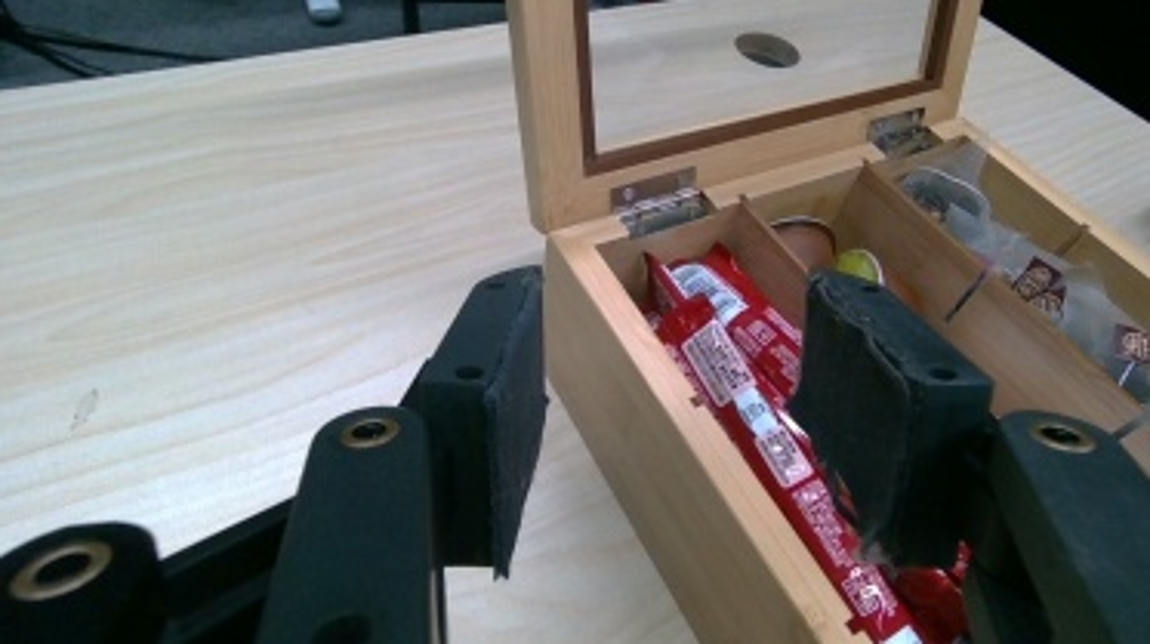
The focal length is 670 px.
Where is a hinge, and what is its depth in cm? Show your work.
Location: (658, 204)
Edge pixels: (652, 180), (668, 227)
Size in the image = √((668 − 652)² + (227 − 180)²) = 50 px
Actual size ≈ 1.9 cm
Depth = focal length × actual size ÷ size in the image = 670 × 1.9 ÷ 50 = 25.5 cm
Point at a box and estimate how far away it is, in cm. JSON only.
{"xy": [824, 115], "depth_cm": 28.3}
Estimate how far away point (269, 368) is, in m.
0.27
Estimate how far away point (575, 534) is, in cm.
24.1
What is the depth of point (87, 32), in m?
1.38
